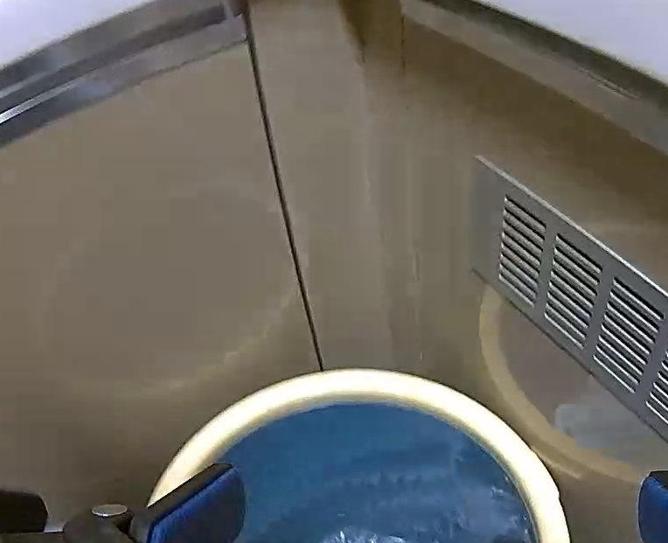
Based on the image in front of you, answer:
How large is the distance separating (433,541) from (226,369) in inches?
10.62

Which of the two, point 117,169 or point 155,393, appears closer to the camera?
point 117,169

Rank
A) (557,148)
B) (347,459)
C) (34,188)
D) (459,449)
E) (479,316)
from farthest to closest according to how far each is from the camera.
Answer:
(347,459) → (459,449) → (479,316) → (34,188) → (557,148)

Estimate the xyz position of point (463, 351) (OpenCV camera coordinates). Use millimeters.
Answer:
(91, 56, 454)

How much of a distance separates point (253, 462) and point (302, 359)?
9.1 cm

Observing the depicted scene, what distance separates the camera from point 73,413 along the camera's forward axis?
0.419m

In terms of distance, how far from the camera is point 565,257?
300 mm

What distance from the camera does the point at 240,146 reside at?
0.382m

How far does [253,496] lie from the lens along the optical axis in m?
0.518

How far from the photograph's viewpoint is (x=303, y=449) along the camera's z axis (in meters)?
0.510

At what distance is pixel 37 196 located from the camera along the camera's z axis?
0.326 m

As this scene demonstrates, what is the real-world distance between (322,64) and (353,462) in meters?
0.322

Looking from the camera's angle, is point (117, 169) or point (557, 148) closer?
point (557, 148)

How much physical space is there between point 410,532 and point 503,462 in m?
0.212

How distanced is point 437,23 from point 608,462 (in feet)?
0.853

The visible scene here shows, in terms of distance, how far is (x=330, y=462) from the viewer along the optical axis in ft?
1.734

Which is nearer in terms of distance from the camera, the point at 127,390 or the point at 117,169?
the point at 117,169

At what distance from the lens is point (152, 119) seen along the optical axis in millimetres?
340

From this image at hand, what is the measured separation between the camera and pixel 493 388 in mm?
438

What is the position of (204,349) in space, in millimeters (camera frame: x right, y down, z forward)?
(-93, 54, 457)

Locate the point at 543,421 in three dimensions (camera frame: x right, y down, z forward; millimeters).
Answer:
(132, 96, 393)

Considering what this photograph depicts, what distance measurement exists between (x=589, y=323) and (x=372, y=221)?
20.8cm

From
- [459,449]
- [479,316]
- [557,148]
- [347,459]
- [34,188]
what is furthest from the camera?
[347,459]
